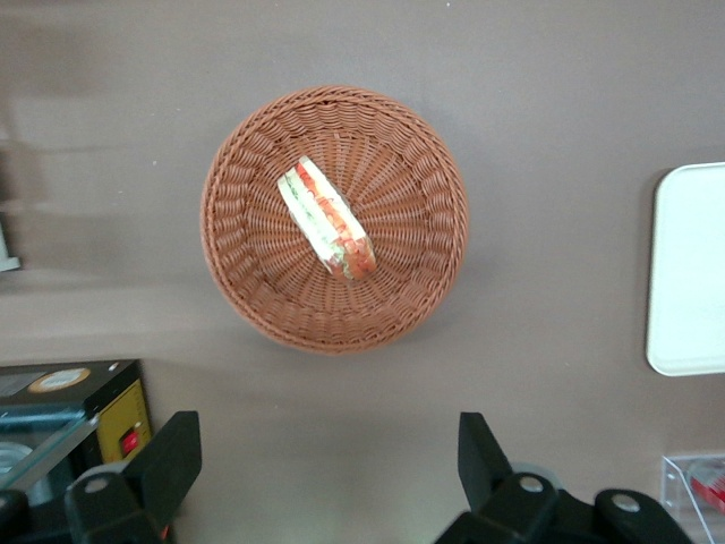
The sandwich at (326, 220) — depth? A rough figure will do. Tell me briefly. Answer: About 43 cm from the camera.
dist the beige tray at (691, 272) to the round reddish-brown basket at (244, 295)? A rough figure will do. Tell me briefly. Answer: Around 54 cm, point to point.
How wide is the round reddish-brown basket at (244, 295), so I know how far to open the claw? A rough figure will do. Tell me briefly. Answer: The round reddish-brown basket at (244, 295): about 29 cm.
